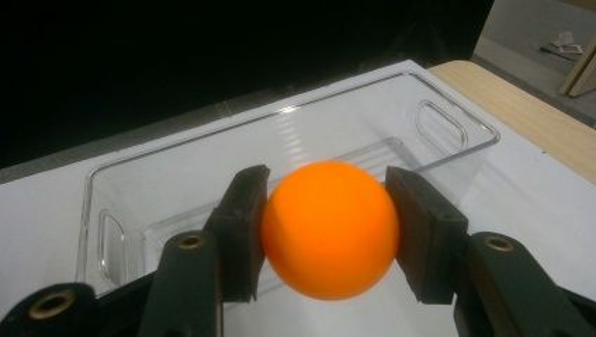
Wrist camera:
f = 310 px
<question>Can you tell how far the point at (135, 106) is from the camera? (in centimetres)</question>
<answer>~118.8 cm</answer>
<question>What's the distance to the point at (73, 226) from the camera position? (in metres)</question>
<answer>~0.260 m</answer>
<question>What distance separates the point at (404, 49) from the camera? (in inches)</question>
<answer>~54.4 in</answer>
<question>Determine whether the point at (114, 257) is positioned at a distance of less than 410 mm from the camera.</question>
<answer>yep</answer>
